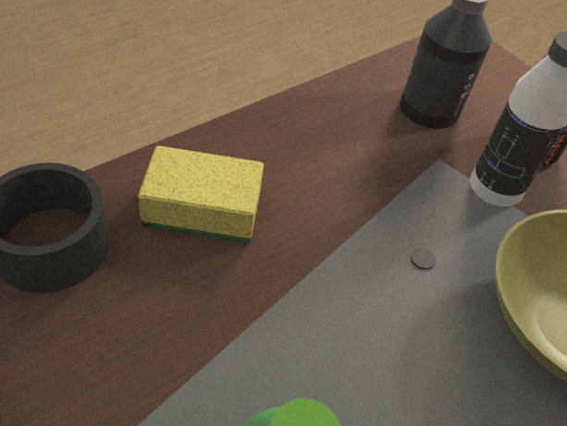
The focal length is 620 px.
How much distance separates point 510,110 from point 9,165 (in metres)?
1.533

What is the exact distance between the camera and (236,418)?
0.417 metres

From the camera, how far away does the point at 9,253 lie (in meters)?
0.427

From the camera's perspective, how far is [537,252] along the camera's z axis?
518 mm

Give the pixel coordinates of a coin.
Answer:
[423,258]

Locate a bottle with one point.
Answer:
[448,60]

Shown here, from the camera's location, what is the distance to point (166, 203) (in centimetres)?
48.8

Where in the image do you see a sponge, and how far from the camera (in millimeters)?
(201, 194), 494 millimeters

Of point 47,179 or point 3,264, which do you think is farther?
point 47,179

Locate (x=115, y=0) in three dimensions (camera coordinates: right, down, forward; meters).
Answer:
(-0.634, -0.798, 2.300)

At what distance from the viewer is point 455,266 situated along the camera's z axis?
0.523 m

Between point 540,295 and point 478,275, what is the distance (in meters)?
0.050

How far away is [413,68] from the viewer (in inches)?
24.22

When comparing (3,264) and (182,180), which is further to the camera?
(182,180)

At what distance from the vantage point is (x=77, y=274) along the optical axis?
1.522 ft

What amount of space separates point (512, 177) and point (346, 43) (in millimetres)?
1829

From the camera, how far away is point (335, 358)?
1.492 ft

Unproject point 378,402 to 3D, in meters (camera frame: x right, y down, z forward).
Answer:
(0.067, 0.133, 0.437)

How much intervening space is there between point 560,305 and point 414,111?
0.777 ft
